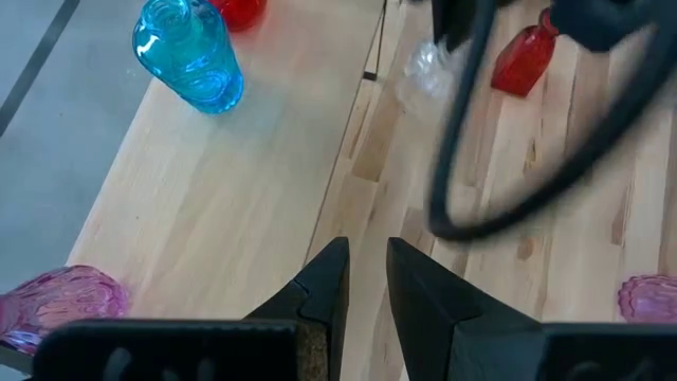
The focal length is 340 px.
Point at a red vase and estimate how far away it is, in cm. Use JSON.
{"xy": [523, 59], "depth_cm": 42.7}
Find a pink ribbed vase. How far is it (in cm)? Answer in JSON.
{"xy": [647, 294], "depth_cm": 38.7}
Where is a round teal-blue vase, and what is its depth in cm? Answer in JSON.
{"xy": [184, 53], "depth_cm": 23.4}
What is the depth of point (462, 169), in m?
0.452
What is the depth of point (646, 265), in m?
0.416
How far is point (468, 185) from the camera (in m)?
0.447
